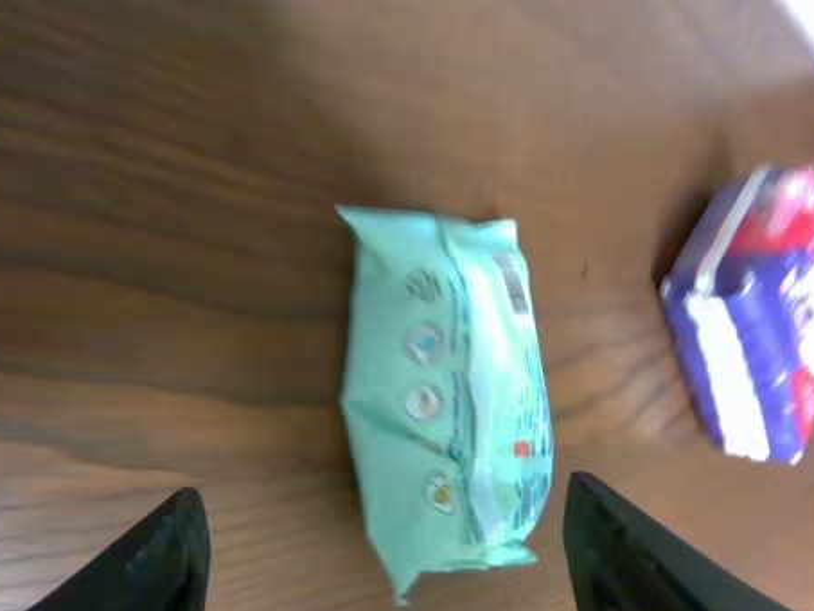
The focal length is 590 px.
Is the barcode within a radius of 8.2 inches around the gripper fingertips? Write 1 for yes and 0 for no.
1
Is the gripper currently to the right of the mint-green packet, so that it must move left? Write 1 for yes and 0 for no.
0
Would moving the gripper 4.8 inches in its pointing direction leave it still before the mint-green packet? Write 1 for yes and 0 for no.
0
